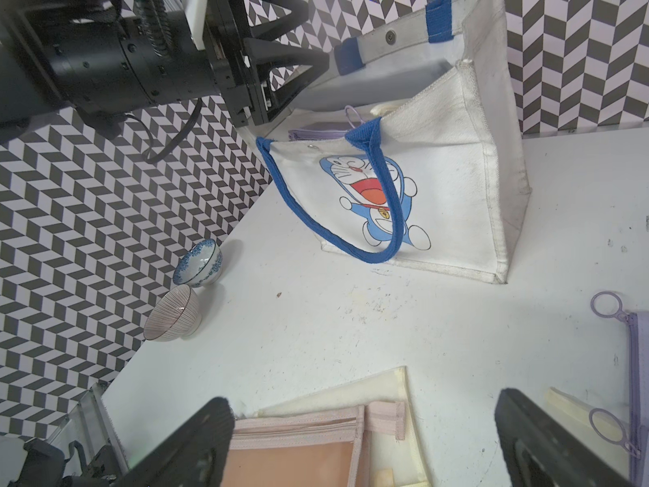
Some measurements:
Let me know the depth of the point at (67, 182). Answer in centimeters. A rough figure will do. Just the number.

55

Let me know the depth of the point at (276, 231). Answer in centimeters. A rough figure will do. Just the number.

64

Let me know the depth of the point at (385, 294). Answer in centimeters. A rough figure will do. Just the number.

38

Let me know the depth of the point at (38, 100). Answer in centimeters. A rough figure will do. Just the number.

22

Let me know the depth of the point at (122, 285). Answer in centimeters. A rough figure will do. Just the number.

63

